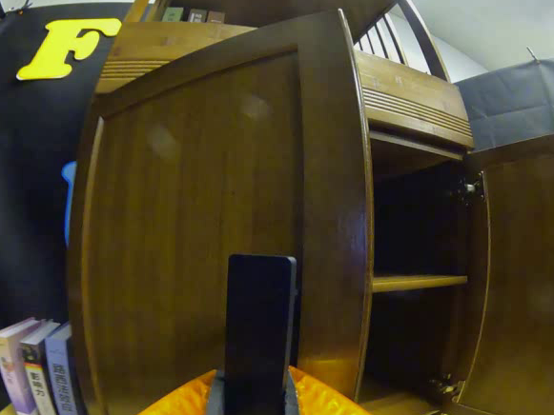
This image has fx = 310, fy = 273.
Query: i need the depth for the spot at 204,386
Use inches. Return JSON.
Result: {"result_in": 4.3}
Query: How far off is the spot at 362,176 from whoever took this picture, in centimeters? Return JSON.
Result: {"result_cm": 13.8}
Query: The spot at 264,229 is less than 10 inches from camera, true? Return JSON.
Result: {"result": true}
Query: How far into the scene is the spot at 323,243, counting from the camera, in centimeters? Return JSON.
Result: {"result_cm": 14.4}
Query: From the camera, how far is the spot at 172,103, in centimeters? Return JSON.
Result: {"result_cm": 21.8}
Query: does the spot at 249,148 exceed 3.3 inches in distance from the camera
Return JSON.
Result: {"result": true}
